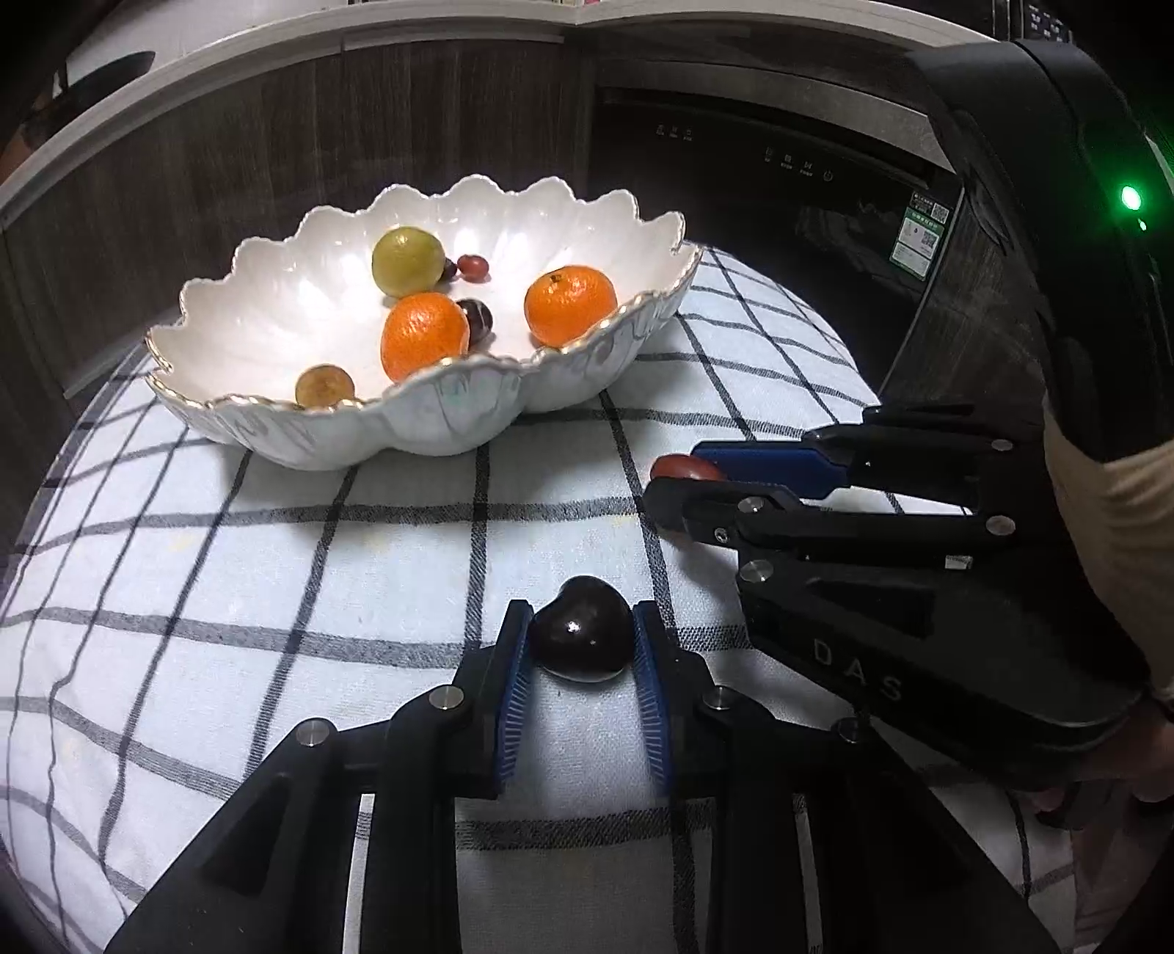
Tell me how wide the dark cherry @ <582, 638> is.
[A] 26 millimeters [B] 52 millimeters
A
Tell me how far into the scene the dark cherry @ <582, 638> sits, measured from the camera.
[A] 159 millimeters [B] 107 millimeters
B
